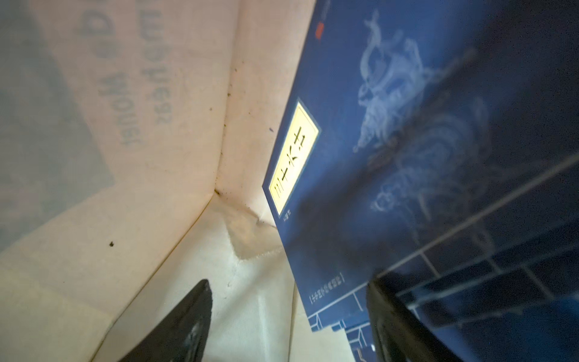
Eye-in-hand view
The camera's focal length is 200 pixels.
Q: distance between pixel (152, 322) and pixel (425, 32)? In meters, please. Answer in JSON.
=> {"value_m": 0.222}
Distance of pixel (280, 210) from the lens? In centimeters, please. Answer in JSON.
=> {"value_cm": 16.9}
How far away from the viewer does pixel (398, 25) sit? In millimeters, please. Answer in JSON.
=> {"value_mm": 66}
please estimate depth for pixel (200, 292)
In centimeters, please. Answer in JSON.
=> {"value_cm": 8.5}
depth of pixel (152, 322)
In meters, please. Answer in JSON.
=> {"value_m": 0.153}
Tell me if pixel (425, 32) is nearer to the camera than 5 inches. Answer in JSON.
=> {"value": true}
